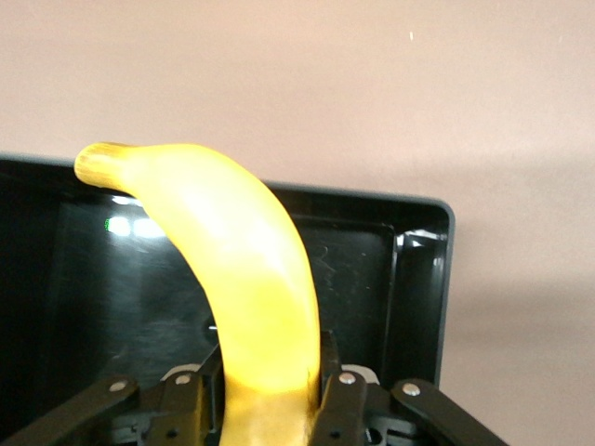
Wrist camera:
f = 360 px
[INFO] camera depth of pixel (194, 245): 0.113 metres.
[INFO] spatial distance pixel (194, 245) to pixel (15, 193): 0.242 metres.
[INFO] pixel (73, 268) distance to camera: 0.321 metres.
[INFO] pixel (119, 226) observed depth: 0.323 metres.
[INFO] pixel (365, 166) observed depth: 0.325 metres.
